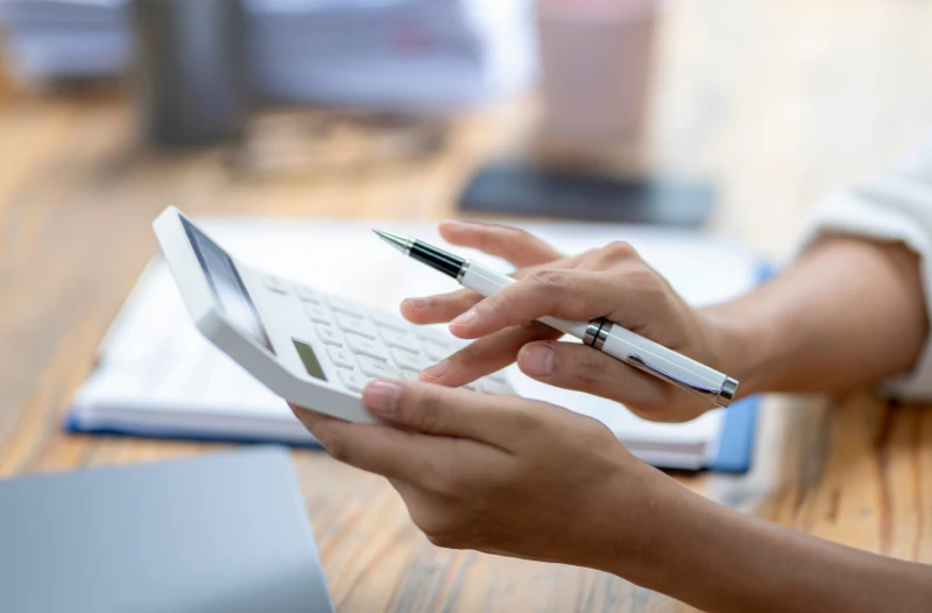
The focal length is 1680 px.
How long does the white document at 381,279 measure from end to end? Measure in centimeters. 30.1
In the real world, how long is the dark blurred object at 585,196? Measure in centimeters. 13.7
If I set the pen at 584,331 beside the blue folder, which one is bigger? blue folder
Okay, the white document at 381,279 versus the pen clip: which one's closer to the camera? pen clip
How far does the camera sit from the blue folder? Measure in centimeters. 68.6
